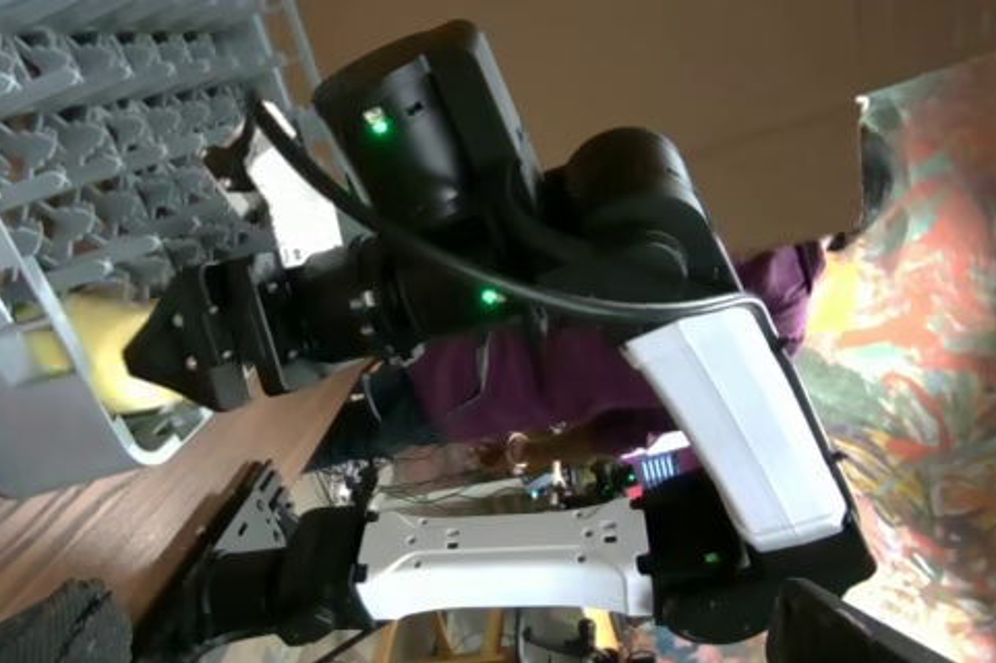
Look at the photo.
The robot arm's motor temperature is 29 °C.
(1) How far would the fingers have to move in a straight line to touch the point located at <96, 340>?
Solution: 358mm
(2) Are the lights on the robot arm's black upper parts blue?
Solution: No, they're green.
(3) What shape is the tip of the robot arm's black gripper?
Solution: It tapers to a point, like a wedge.
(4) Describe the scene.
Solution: A black and white robot arm with small green lights reaches over a wooden surface toward a yellow object in a grey plastic container. A person in a purple top is behind the arm, and there are cables and electronics in the background. A colourful painted surface is on the right.
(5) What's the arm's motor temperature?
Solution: The arm's motor temperature is 29 °C.
